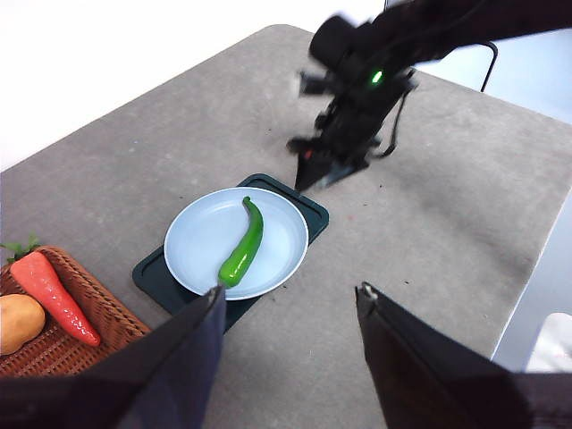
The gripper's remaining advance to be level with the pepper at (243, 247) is 39.9 cm.
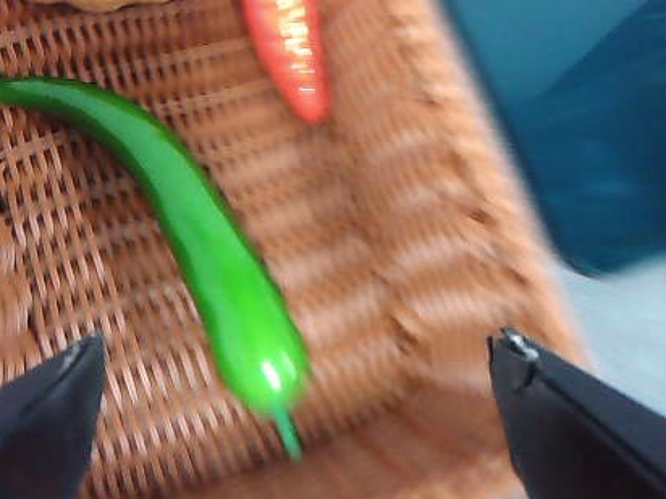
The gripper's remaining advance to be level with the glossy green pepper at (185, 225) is 11.3 cm.
